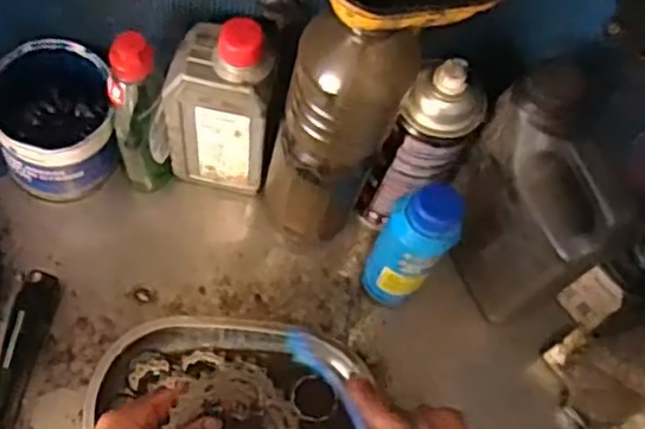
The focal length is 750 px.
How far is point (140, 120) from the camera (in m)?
0.586
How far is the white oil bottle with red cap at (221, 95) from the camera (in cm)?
59.5
